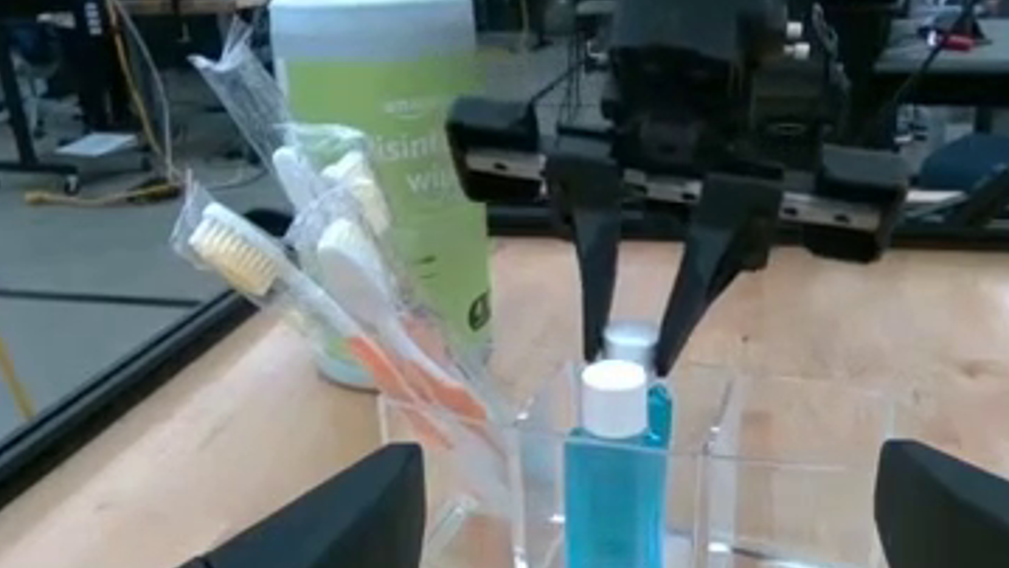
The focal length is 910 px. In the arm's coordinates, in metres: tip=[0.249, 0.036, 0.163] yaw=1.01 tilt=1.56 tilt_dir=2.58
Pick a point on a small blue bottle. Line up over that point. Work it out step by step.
Small blue bottle: at (614, 445)
Spot straight below the gripper: below the image
Error right in the image ≈ 0.003 m
Error up in the image ≈ 0.179 m
Image right, in the arm's axes = (cos(yaw), sin(yaw)) = (cos(1.01), sin(1.01)) = (0.532, 0.847)
Image up, in the arm's axes = (-sin(yaw), cos(yaw)) = (-0.847, 0.532)
Move = error right × image right + error up × image up = 0.003 × (0.532, 0.847) + 0.179 × (-0.847, 0.532) = (-0.150, 0.098) m
Goal = tip + move = (0.249, 0.036) + (-0.150, 0.098) = (0.099, 0.134) m
Distance to move = √((-0.150)² + 0.098²) = 0.179 m
Lined up already (within 0.02 m)? 0.179 ≥ 0.02, so no
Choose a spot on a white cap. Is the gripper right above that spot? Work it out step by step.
White cap: at (614, 383)
Spot straight below the gripper: below the image
Error right in the image ≈ 0.005 m
Error up in the image ≈ 0.188 m
Image right, in the arm's axes = (cos(yaw), sin(yaw)) = (cos(1.01), sin(1.01)) = (0.532, 0.847)
Image up, in the arm's axes = (-sin(yaw), cos(yaw)) = (-0.847, 0.532)
Move = error right × image right + error up × image up = 0.005 × (0.532, 0.847) + 0.188 × (-0.847, 0.532) = (-0.157, 0.104) m
Goal = tip + move = (0.249, 0.036) + (-0.157, 0.104) = (0.092, 0.140) m
Distance to move = √((-0.157)² + 0.104²) = 0.188 m
Lined up (within 0.02 m)? 0.188 ≥ 0.02, so no
